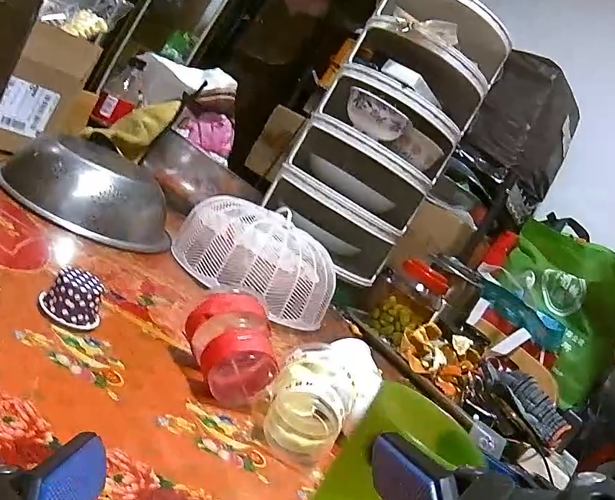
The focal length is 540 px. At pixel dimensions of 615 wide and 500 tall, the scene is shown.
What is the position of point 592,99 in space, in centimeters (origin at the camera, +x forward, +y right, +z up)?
(147.9, 90.5, 49.5)

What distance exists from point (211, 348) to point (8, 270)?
0.603ft

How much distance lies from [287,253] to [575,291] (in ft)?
2.652

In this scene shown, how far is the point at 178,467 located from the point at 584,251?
1123mm

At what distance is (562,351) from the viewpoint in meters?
1.121

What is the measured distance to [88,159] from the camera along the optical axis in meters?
0.597

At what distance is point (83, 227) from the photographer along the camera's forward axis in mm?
564

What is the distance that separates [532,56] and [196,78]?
914 millimetres

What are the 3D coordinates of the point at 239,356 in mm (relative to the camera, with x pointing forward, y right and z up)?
(389, -50, -78)

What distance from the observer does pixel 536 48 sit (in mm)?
1605

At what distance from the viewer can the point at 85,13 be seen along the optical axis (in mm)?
732

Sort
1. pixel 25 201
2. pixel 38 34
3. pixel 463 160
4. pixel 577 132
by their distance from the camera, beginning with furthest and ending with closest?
pixel 577 132
pixel 463 160
pixel 38 34
pixel 25 201

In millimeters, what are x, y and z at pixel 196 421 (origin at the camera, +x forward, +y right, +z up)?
(361, -77, -121)

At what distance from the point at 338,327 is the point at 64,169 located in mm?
459

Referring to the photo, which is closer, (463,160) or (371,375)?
(371,375)

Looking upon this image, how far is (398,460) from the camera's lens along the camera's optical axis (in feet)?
0.413

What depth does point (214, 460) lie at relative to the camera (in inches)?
12.99

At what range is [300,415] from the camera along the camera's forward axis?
37.3cm

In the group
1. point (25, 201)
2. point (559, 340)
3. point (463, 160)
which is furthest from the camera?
point (463, 160)

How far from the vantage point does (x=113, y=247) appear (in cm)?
58.6

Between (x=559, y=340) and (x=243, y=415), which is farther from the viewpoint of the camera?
(x=559, y=340)

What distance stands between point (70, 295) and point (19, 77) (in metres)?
0.450

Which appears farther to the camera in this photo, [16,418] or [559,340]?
[559,340]
